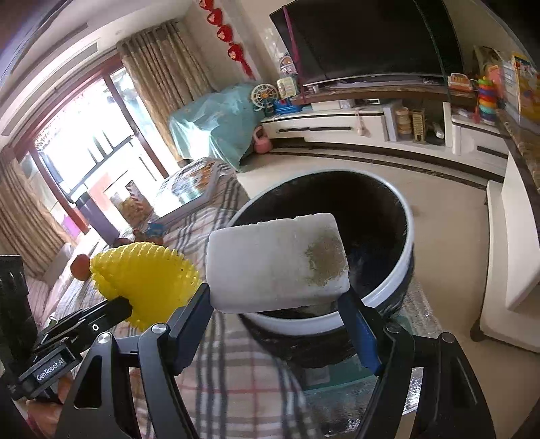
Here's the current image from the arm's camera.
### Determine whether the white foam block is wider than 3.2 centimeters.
yes

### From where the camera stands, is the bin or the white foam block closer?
the white foam block

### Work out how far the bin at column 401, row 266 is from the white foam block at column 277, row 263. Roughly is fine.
9 centimeters

